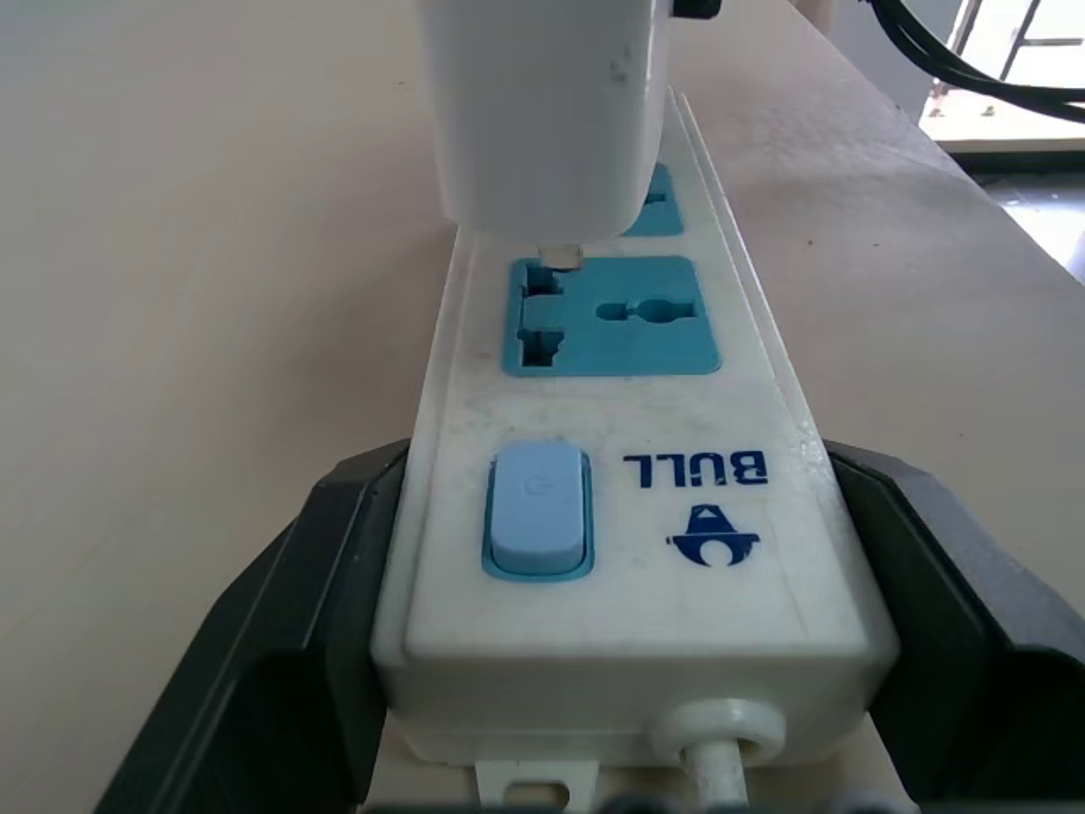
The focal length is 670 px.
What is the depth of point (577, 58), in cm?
6.6
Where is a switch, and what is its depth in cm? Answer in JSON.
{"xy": [538, 511], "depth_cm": 8.0}
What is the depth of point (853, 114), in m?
0.25
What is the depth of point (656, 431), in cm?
9.3
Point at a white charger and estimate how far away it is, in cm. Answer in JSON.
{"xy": [543, 104], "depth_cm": 6.9}
